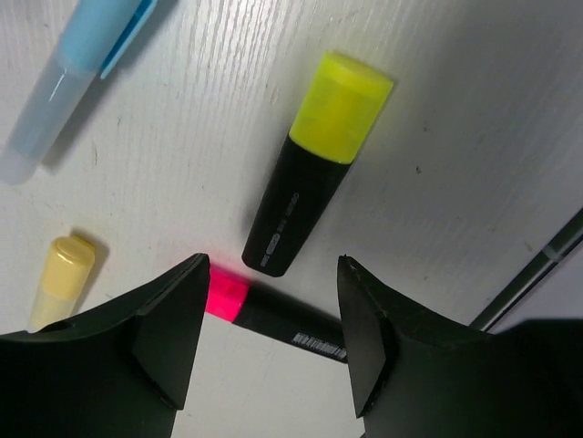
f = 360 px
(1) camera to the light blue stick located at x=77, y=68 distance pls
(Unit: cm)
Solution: 12.8
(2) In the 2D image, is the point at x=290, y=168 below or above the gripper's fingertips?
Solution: above
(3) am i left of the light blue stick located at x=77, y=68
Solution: no
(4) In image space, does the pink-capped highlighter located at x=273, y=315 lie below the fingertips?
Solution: yes
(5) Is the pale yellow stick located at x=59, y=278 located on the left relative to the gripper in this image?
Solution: yes
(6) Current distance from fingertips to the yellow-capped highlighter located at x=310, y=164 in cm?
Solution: 4.4
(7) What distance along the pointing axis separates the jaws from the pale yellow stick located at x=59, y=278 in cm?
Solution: 2.0
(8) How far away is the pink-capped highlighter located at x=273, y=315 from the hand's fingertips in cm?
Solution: 5.6
